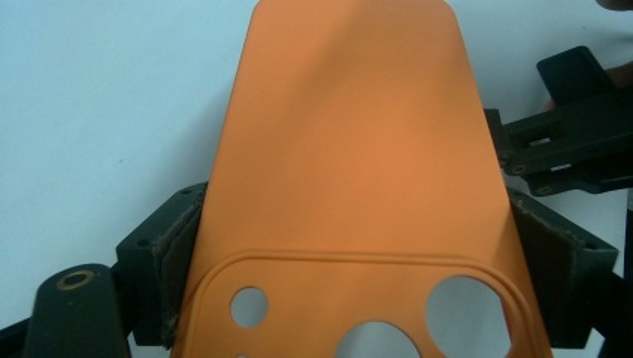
Is the surface at (187, 194) nearer to the point the photo was taken from than the surface at (60, 154)? Yep
The orange phone case at pixel (351, 149) is how far from the camera (inches)? I'd estimate 3.5 inches.
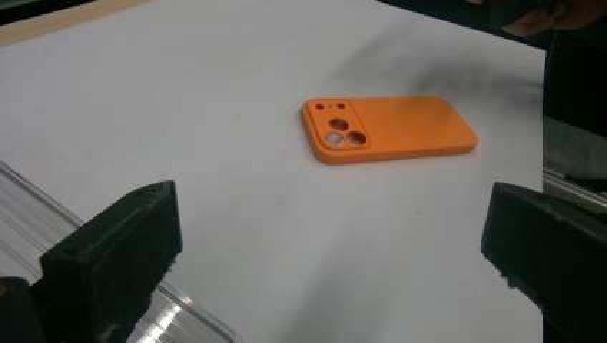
Is the surface at (441, 95) nearer to the point the photo was taken from than the case at pixel (390, 129)? Nope
The surface at (262, 63) is how far from the camera (inches)? I'd estimate 13.4 inches.
